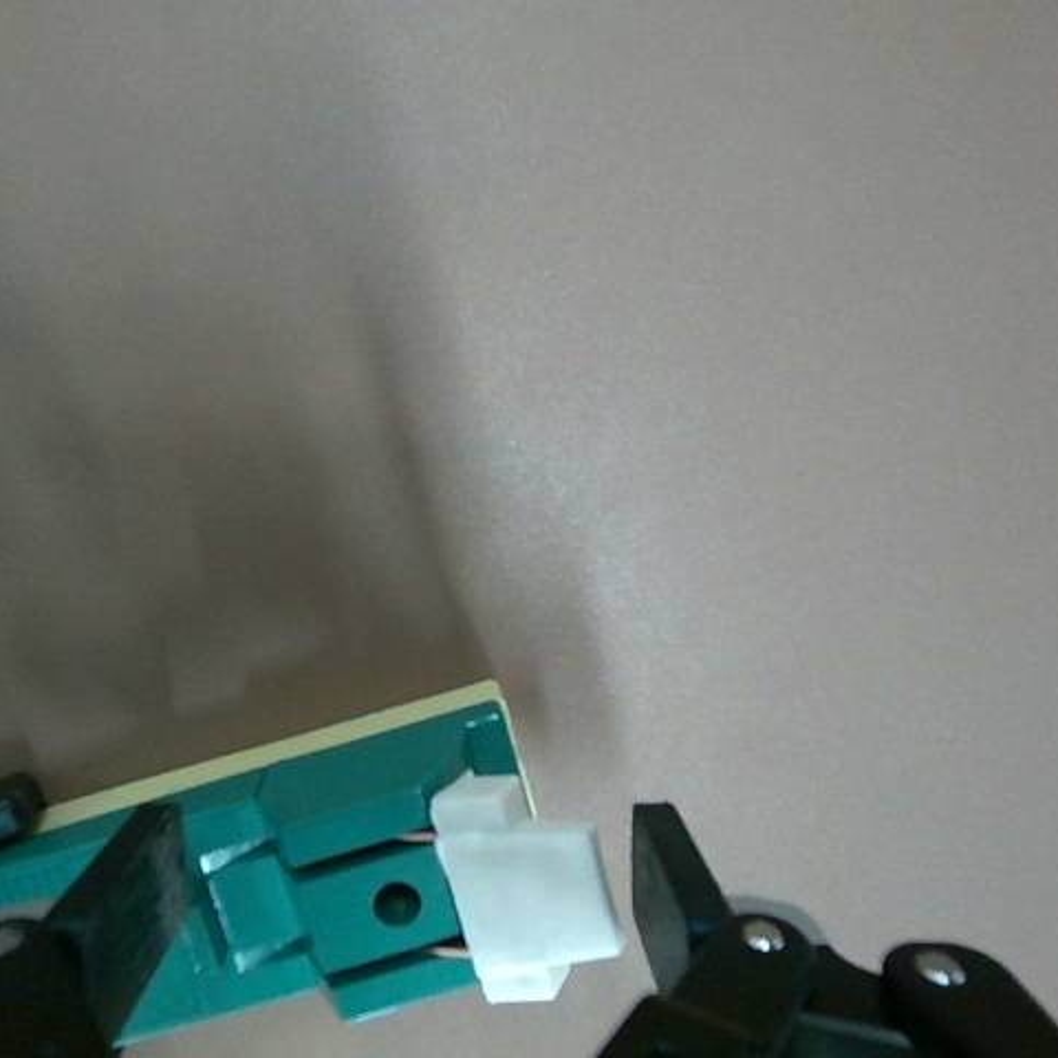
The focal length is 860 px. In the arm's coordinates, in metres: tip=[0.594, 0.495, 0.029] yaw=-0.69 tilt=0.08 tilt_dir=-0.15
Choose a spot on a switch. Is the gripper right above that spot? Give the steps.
Switch: pixel (303, 849)
Spot straight below the gripper: (405, 842)
Error right in the image ≈ -0.019 m
Error up in the image ≈ 0.004 m
Image right, in the arm's axes = (cos(yaw), sin(yaw)) = (cos(-0.69), sin(-0.69)) = (0.771, -0.637)
Image up, in the arm's axes = (-sin(yaw), cos(yaw)) = (0.637, 0.771)
Move = error right × image right + error up × image up = -0.019 × (0.771, -0.637) + 0.004 × (0.637, 0.771) = (-0.012, 0.015) m
New position = tip + move = (0.594, 0.495) + (-0.012, 0.015) = (0.582, 0.510) m
Length of the move = √((-0.012)² + 0.015²) = 0.019 m
Lined up (within 0.02 m)? 0.019 < 0.02, so yes
